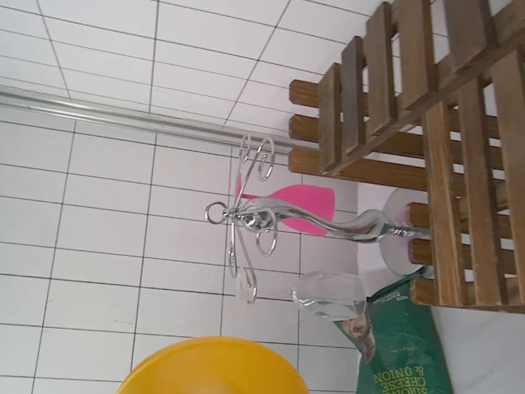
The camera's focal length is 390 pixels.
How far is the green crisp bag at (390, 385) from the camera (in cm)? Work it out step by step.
True size ≈ 13.7 cm
Edge pixels: (356, 393), (447, 373)
Size in pixels = √((447 − 356)² + (393 − 373)²) = 93 px
Depth = focal length × true size ÷ size in pixels = 390 × 13.7 ÷ 93 = 57.5 cm
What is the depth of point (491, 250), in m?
0.327
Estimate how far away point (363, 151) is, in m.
0.336
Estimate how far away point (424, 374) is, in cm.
55.3
